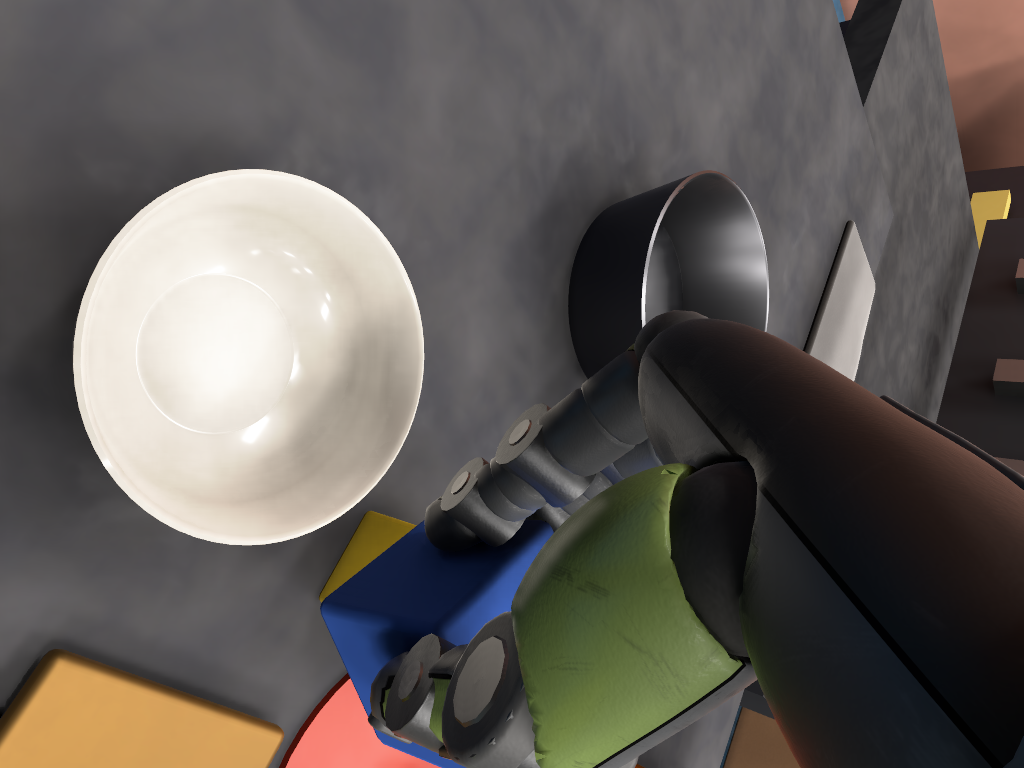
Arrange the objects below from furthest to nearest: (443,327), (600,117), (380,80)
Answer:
(600,117), (443,327), (380,80)

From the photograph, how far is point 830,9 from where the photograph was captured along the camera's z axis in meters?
0.665

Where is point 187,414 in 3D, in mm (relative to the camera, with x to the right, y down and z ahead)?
(-115, 11, 257)

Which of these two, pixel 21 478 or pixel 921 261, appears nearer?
pixel 21 478

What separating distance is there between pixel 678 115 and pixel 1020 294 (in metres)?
1.000

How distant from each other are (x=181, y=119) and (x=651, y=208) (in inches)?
9.04

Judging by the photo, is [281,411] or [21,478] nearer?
[21,478]

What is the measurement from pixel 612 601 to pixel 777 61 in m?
0.618

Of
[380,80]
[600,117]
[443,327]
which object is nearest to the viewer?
[380,80]

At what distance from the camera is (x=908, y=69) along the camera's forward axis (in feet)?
3.189

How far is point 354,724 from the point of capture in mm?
320

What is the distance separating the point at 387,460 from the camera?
26.9cm

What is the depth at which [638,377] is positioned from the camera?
0.132m

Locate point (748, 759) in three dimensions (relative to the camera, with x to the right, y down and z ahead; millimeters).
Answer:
(873, 1385, 2671)

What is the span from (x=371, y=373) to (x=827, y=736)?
0.787 ft

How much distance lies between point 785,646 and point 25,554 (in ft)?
0.797

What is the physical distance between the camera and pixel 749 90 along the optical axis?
562 mm

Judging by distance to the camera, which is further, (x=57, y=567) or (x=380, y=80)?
(x=380, y=80)

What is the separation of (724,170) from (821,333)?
0.227 meters

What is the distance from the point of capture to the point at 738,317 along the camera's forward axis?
48.3cm

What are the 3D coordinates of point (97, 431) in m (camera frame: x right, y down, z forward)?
(-0.112, 0.013, 0.196)

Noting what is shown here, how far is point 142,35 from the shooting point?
244 millimetres

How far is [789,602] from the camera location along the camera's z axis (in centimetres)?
7.2
